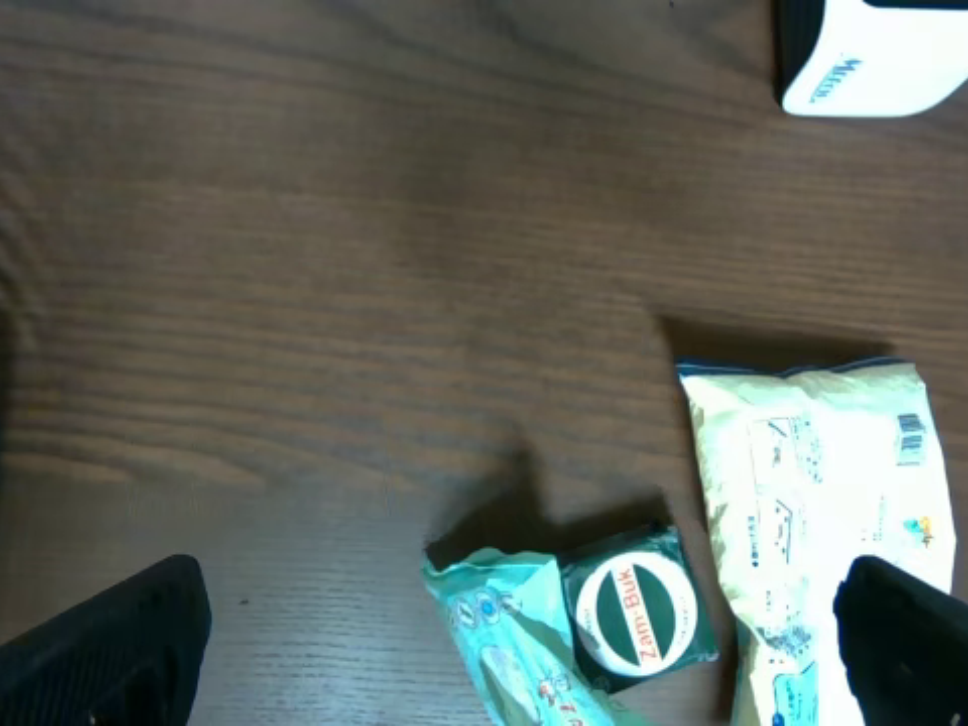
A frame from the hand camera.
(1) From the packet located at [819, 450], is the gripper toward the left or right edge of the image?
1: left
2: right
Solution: 1
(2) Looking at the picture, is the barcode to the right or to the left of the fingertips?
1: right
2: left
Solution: 1
